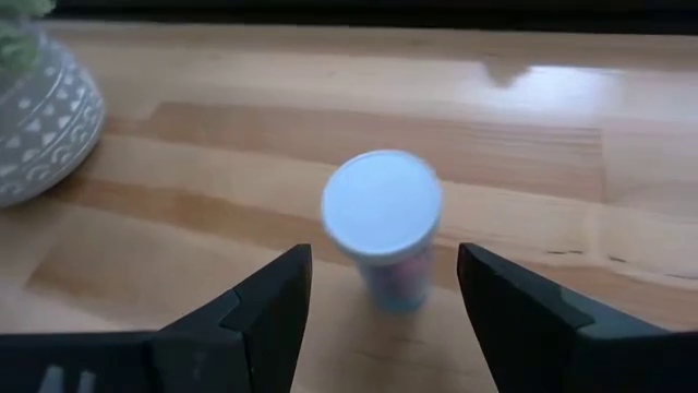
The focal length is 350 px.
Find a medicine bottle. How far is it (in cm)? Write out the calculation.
Position in the image: (382, 223)
Edge pixels: (322, 218), (432, 237)
Apparent span = √((432 - 322)² + (237 - 218)²) = 112 px
Physical span ≈ 2.4 cm
Distance = focal length × physical span / apparent span = 350 × 2.4 / 112 = 7.5 cm
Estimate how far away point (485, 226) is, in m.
0.138
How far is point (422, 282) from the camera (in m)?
0.113
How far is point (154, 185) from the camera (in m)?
0.175
